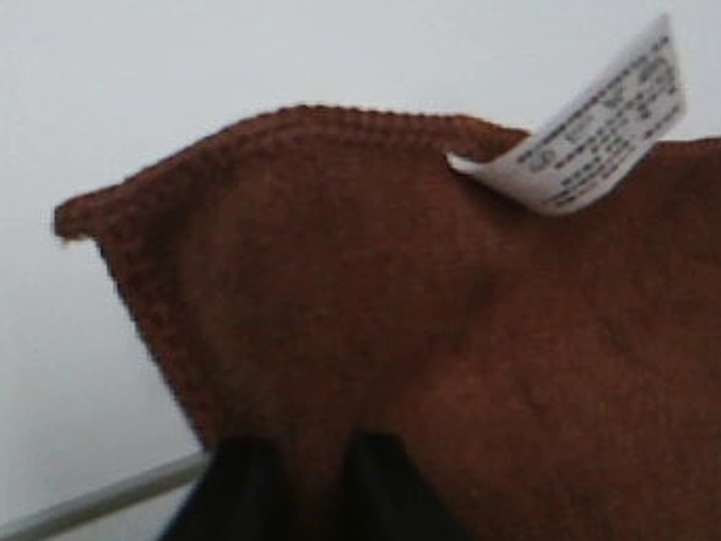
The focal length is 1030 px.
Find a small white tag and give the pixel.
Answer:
[590,128]

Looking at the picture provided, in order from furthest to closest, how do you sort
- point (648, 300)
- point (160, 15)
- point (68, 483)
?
point (160, 15), point (648, 300), point (68, 483)

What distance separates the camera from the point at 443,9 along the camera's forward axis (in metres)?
0.256

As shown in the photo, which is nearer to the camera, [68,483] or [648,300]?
[68,483]

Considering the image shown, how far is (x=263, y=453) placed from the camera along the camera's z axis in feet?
0.361

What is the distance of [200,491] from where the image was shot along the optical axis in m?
0.101

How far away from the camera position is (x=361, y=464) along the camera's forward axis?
108 mm

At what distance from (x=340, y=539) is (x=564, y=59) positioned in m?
0.163

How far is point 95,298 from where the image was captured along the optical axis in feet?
0.638

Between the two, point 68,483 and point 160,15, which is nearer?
point 68,483

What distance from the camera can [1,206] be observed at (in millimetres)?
207

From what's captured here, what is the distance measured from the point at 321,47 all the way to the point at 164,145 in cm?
4.8

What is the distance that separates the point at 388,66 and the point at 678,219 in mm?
74

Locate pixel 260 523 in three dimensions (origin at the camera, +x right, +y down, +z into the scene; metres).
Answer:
(-0.010, 0.024, 0.100)

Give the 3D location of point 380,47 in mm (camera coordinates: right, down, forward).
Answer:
(5, -53, 246)

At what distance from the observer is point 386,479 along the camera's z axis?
0.104 metres

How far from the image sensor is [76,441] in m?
0.176

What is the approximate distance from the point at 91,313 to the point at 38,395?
19 mm
